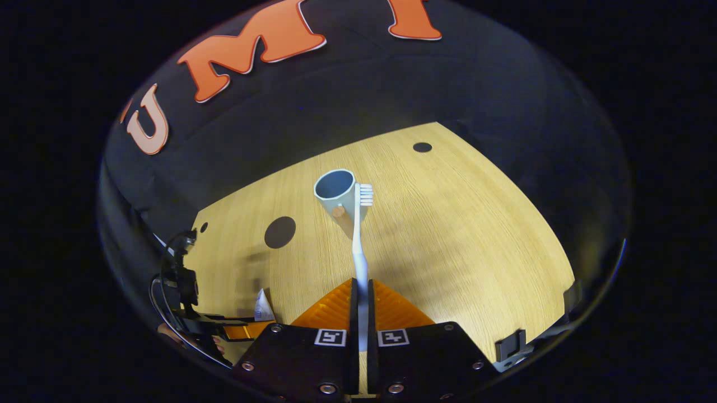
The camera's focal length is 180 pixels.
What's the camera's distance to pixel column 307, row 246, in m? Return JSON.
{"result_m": 0.354}
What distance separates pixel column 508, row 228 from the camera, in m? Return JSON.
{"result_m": 0.260}
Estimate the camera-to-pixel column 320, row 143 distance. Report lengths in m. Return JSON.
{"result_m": 0.507}
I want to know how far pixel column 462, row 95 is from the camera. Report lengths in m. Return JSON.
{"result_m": 0.396}
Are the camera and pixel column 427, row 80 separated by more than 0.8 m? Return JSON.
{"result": false}
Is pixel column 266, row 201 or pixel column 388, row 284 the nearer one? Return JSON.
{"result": "pixel column 388, row 284"}
